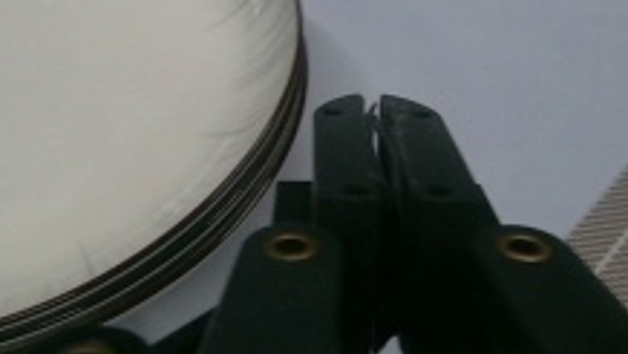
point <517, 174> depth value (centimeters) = 20.2
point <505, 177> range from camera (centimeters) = 20.1
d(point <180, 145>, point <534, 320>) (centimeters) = 15.2
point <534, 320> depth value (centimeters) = 5.9
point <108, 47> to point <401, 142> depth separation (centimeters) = 13.0
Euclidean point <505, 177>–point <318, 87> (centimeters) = 7.2
